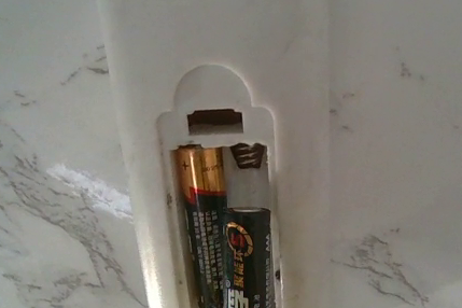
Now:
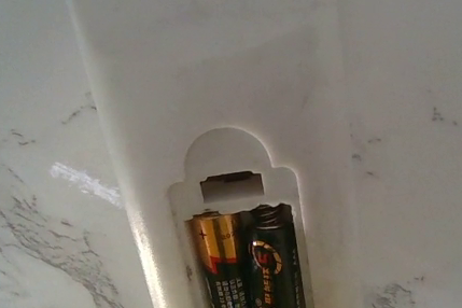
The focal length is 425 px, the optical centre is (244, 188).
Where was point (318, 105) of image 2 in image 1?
[290, 50]
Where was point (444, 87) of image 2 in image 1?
[410, 44]
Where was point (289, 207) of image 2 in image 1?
[264, 147]
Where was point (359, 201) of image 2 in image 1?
[336, 155]
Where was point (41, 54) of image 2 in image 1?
[42, 18]
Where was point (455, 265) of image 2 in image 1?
[427, 216]
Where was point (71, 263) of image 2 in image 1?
[69, 220]
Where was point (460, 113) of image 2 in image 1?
[426, 68]
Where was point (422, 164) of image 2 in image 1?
[393, 117]
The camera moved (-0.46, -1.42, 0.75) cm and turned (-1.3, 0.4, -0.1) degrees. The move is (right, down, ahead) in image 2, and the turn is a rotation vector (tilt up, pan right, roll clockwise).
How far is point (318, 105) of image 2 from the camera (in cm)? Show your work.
In image 1: (290, 50)
Lens distortion: small
Corrected for the turn = (290, 50) rotated by (1.3, -0.4, 0.1) degrees = (288, 39)
Shift in y = 39 - 105 = -66 px
Pixels from centre = 39 - 188 = -149 px
Depth = (focal length · move down - pixels from centre · move ahead) / shift = (425 · (-1.42) - (-149) · 0.75) / (-66) = (-603.5 - (-111.75)) / (-66) = -491.75 / (-66) = 7.5 cm
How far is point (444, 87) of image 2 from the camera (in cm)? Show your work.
In image 1: (410, 44)
Lens distortion: small
Corrected for the turn = (410, 44) rotated by (1.3, -0.4, 0.1) degrees = (408, 34)
Shift in y = 34 - 87 = -53 px
Pixels from centre = 34 - 188 = -154 px
Depth = (focal length · move down - pixels from centre · move ahead) / shift = (425 · (-1.42) - (-154) · 0.75) / (-53) = (-603.5 - (-115.5)) / (-53) = -488 / (-53) = 9.2 cm
